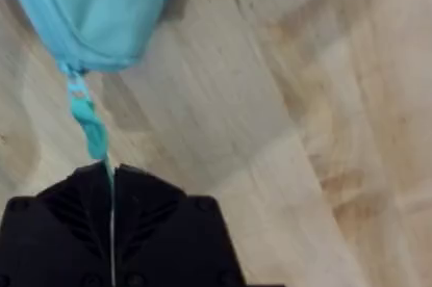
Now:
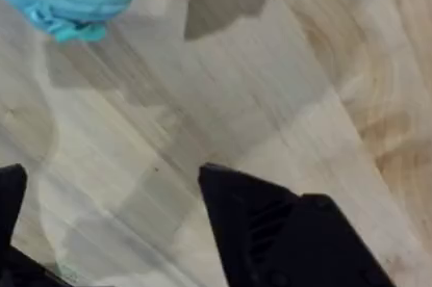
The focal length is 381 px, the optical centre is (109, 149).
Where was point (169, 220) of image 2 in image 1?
hidden
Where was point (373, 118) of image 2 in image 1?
[333, 172]
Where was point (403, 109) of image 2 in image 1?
[358, 167]
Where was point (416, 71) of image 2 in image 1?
[371, 135]
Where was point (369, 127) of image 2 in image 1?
[329, 180]
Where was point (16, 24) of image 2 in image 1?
[19, 57]
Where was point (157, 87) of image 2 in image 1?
[146, 128]
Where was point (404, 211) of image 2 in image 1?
[354, 257]
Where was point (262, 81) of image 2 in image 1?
[241, 131]
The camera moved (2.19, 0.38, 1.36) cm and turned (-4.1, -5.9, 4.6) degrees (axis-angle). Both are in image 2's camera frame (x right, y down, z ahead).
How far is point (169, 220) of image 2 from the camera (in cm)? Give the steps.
In image 1: hidden, so can't triangulate
Depth by eye ≈ 38.4 cm
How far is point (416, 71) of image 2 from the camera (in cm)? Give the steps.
In image 1: (371, 135)
Lens distortion: small
With the camera's turn undone = (371, 135) rotated by (4.1, 5.9, -4.6) degrees = (432, 81)
Shift in x = 432 - 416 = 16 px
Pixels from centre = 432 - 109 = 323 px
Depth = (focal length · move right - pixels from centre · move ahead) / shift = (381 · 2.19 - 323 · 1.36) / 16 = (834.39 - 439.28) / 16 = 395.11 / 16 = 24.7 cm
